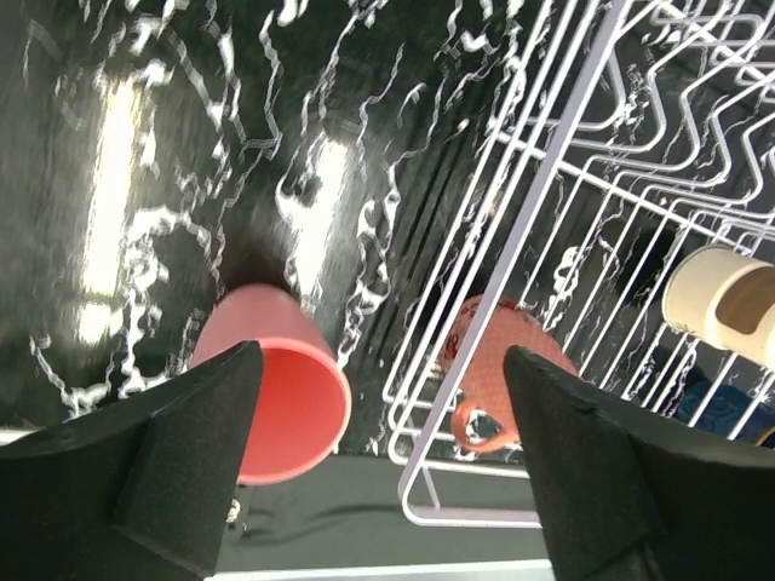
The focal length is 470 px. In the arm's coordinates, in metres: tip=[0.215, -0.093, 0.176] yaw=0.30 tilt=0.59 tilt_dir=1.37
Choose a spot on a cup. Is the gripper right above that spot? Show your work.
Cup: pixel (305, 400)
Where the gripper would land: (305, 235)
Gap right in the picture ≈ -0.015 m
Gap up in the picture ≈ -0.072 m
Picture right, in the arm's axes = (cos(yaw), sin(yaw)) = (cos(0.30), sin(0.30)) = (0.955, 0.296)
Picture up, in the arm's axes = (-sin(yaw), cos(yaw)) = (-0.296, 0.955)
Move = gap right × picture right + gap up × picture up = -0.015 × (0.955, 0.296) + (-0.072) × (-0.296, 0.955) = (0.007, -0.073) m
Goal = tip + move = (0.215, -0.093) + (0.007, -0.073) = (0.222, -0.166) m
Length of the move = √(0.007² + (-0.073)²) = 0.073 m
Lined up (within 0.02 m)? 0.073 ≥ 0.02, so no
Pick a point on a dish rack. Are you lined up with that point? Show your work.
Dish rack: pixel (638, 162)
Where the gripper would land: (305, 235)
Gap right in the picture ≈ 0.252 m
Gap up in the picture ≈ 0.042 m
Picture right, in the arm's axes = (cos(yaw), sin(yaw)) = (cos(0.30), sin(0.30)) = (0.955, 0.296)
Picture up, in the arm's axes = (-sin(yaw), cos(yaw)) = (-0.296, 0.955)
Move = gap right × picture right + gap up × picture up = 0.252 × (0.955, 0.296) + 0.042 × (-0.296, 0.955) = (0.228, 0.115) m
Goal = tip + move = (0.215, -0.093) + (0.228, 0.115) = (0.443, 0.022) m
Length of the move = √(0.228² + 0.115²) = 0.255 m
Lined up (within 0.02 m)? 0.255 ≥ 0.02, so no
